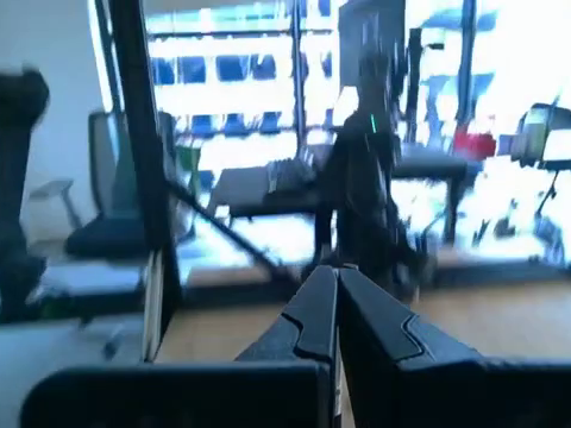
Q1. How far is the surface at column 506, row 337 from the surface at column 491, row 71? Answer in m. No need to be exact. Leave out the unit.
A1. 3.43

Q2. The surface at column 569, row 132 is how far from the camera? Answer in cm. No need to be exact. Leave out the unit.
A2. 270

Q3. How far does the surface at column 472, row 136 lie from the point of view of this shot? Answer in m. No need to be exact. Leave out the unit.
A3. 2.58

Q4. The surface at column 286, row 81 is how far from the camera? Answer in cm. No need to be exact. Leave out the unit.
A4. 347

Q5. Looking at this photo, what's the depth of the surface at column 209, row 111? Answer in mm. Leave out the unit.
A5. 3570

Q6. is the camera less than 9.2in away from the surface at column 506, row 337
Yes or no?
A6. No

